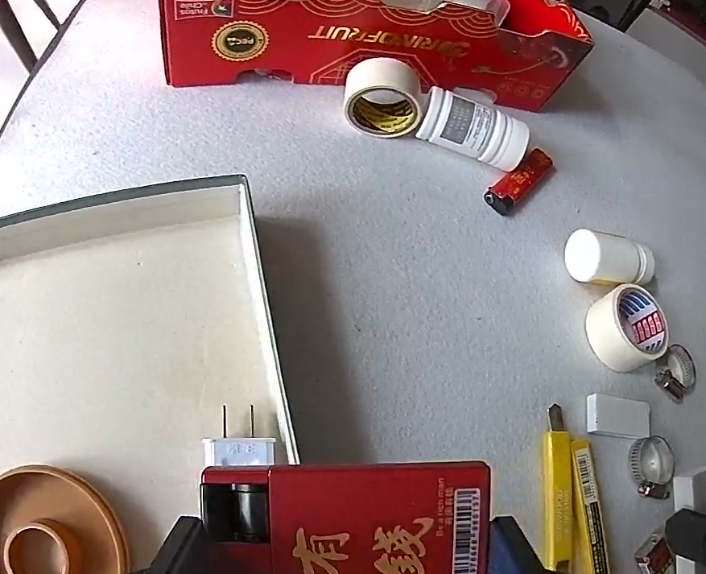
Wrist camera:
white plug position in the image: (237, 448)
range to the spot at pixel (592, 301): 0.316 metres
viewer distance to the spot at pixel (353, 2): 0.271 metres
